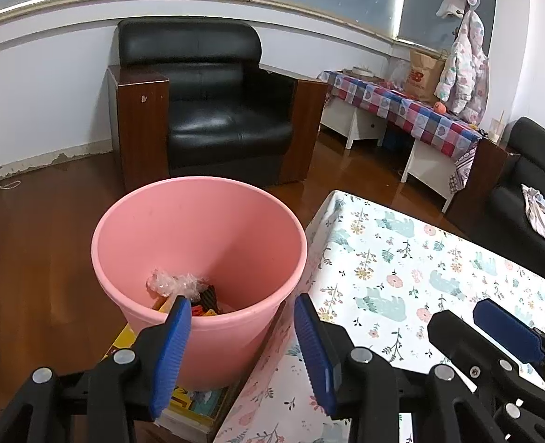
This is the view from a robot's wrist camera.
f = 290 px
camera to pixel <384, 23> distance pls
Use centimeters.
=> approximately 198.8 cm
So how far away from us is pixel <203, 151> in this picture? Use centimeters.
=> approximately 104.6 cm
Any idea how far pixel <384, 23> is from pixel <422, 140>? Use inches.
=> approximately 53.7 in
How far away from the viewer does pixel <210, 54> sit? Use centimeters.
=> approximately 131.4 cm
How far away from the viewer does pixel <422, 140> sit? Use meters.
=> approximately 1.533 m
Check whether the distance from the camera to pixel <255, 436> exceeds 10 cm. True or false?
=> true
